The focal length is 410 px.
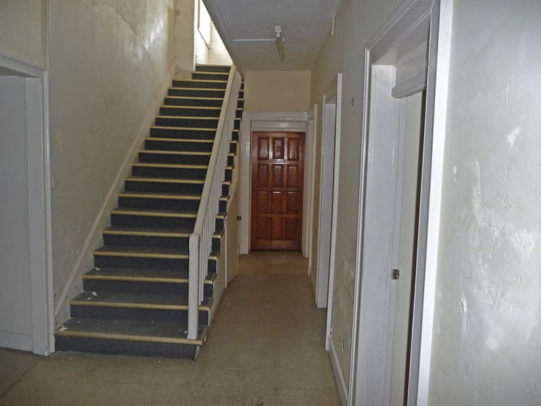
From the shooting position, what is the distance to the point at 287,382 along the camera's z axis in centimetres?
287

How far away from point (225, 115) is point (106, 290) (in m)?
2.19

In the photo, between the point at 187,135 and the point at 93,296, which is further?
the point at 187,135

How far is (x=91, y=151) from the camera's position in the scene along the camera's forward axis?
3.79 meters

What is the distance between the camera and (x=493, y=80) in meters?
0.94

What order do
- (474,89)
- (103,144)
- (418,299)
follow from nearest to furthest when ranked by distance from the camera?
1. (474,89)
2. (418,299)
3. (103,144)

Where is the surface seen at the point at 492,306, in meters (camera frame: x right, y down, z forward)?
(0.51, 0.24, 0.93)

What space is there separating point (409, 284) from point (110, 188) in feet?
10.8

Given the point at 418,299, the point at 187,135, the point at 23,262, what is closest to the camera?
the point at 418,299

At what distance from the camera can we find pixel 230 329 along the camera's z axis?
3686mm

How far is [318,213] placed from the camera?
452 centimetres

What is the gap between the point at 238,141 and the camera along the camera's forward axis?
18.7 ft

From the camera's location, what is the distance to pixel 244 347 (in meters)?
3.37

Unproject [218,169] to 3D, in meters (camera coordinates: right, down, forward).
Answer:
(-0.52, -0.34, 4.12)

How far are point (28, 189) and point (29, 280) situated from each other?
69 centimetres

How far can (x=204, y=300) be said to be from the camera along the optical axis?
3.54 meters

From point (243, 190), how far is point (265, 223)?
30.5 inches

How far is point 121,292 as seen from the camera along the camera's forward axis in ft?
12.0

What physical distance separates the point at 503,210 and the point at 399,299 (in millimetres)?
1463

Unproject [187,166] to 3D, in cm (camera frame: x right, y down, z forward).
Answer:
(-98, -43, 482)

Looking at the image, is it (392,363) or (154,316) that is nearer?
(392,363)

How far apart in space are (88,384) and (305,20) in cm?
339

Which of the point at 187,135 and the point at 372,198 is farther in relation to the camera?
the point at 187,135
